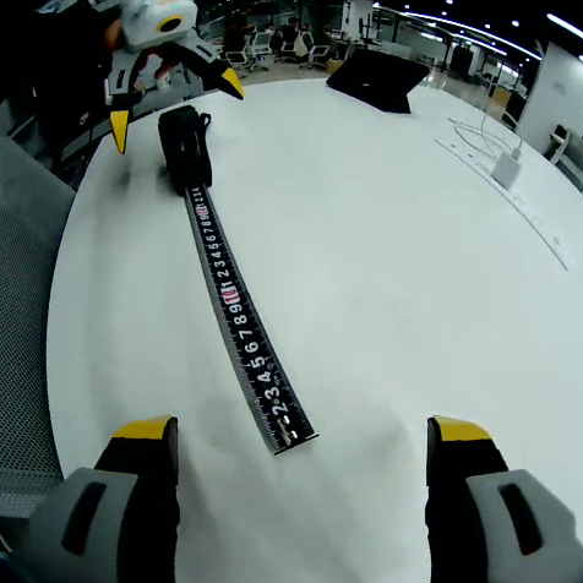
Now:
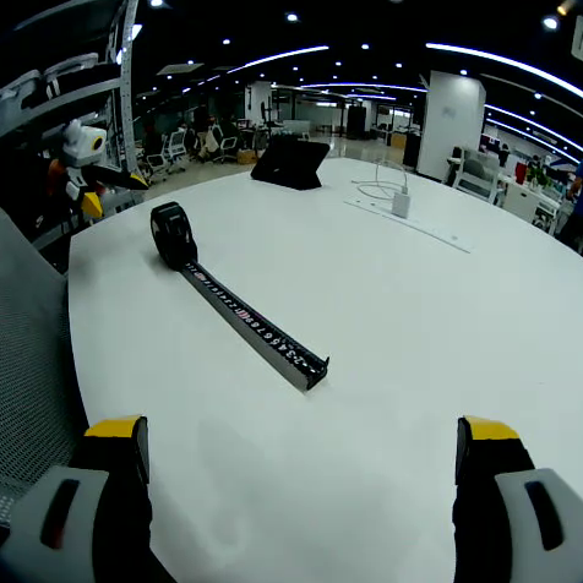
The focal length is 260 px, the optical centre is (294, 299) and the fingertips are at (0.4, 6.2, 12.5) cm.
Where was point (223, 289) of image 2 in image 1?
[219, 234]
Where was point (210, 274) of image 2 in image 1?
[214, 210]
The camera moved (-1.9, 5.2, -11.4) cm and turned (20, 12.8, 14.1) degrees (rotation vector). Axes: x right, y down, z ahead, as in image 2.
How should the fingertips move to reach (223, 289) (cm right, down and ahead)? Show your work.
Match in image 1: (219, 234)
Lens distortion: small
Without the rotation = (219, 234) rotated by (-20, -12.8, -14.1) degrees = (148, 353)
Parallax in x = 148 - 223 = -75 px
Pixels from centre = 148 - 294 = -146 px
Depth = (focal length * move right - pixels from centre * move ahead) / parallax = (260 * (-1.9) - (-146) * (-11.4)) / (-75) = (-494 - 1664.4) / (-75) = -2158.4 / (-75) = 28.8 cm
Right of the camera ≈ -8.1 cm
Down from the camera ≈ -1.1 cm
Offset = (right, down, depth) - fingertips = (-8.1, -1.1, 28.8) - (0.4, 6.2, 12.5) = (-8.5, -7.3, 16.3) cm
Would closing now pinch that exact spot? no
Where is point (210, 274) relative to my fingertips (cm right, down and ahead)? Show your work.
Match in image 1: (214, 210)
Lens distortion: small
Without the rotation = (214, 210) rotated by (-20, -12.8, -14.1) degrees = (140, 330)
Parallax in x = 140 - 210 = -70 px
Pixels from centre = 140 - 294 = -154 px
Depth = (focal length * move right - pixels from centre * move ahead) / parallax = (260 * (-1.9) - (-154) * (-11.4)) / (-70) = (-494 - 1755.6) / (-70) = -2249.6 / (-70) = 32.1 cm
Right of the camera ≈ -10.9 cm
Down from the camera ≈ -3.2 cm
Offset = (right, down, depth) - fingertips = (-10.9, -3.2, 32.1) - (0.4, 6.2, 12.5) = (-11.3, -9.4, 19.6) cm
Would closing now pinch that exact spot? no
